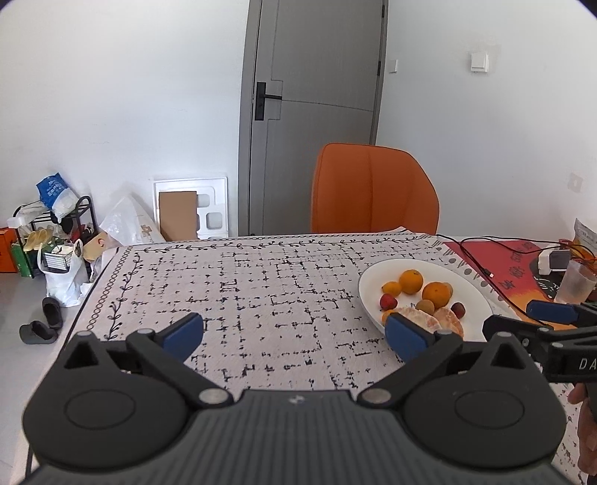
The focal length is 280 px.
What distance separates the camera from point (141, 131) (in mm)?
1358

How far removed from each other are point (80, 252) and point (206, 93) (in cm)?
116.9

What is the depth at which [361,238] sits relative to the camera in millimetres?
563

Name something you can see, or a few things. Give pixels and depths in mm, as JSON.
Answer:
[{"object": "patterned tabletop", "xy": [261, 291], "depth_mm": 387}]

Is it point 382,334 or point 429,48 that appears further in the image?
point 429,48

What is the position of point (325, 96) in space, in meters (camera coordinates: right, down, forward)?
(0.176, -0.933, 1.516)

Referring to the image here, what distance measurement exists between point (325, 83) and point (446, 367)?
1752mm

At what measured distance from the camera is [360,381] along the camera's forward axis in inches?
10.51

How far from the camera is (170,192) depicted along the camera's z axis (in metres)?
1.526

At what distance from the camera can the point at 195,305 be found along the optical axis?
349 mm

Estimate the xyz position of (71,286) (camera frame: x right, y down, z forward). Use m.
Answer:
(-1.277, 0.212, 1.182)

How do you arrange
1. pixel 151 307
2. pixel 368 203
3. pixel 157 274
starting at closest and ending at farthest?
pixel 151 307, pixel 157 274, pixel 368 203

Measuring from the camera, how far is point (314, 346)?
0.311 meters

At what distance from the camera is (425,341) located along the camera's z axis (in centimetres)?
9.1

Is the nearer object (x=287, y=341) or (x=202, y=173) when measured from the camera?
(x=287, y=341)

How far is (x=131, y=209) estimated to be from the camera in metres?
1.378

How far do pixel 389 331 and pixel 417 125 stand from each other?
4.895ft

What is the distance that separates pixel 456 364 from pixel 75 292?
5.752ft
